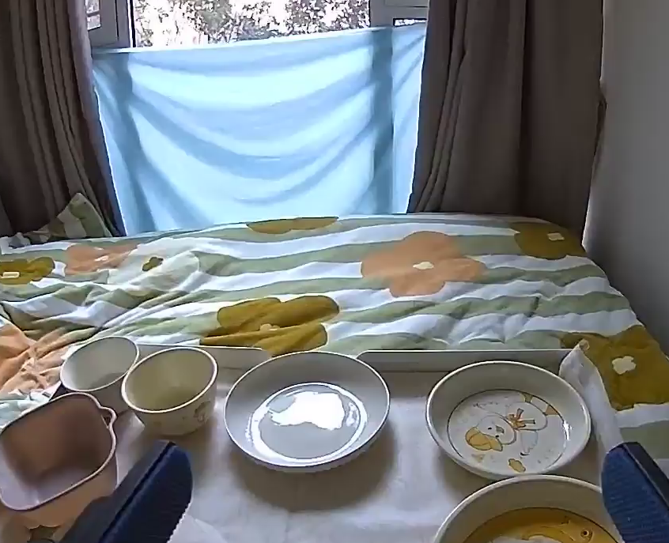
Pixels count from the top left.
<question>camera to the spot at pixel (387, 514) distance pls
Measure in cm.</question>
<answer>About 40.6 centimetres from the camera.</answer>
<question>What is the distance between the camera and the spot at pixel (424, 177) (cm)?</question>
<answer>Roughly 154.0 centimetres from the viewpoint.</answer>
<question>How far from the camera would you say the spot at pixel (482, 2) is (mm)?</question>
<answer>I'd estimate 1245 millimetres.</answer>
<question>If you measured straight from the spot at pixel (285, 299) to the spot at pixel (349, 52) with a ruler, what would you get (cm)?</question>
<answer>91.1 centimetres</answer>
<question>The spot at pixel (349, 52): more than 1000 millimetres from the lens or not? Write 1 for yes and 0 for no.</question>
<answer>1</answer>
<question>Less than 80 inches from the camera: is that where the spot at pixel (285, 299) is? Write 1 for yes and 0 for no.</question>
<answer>1</answer>
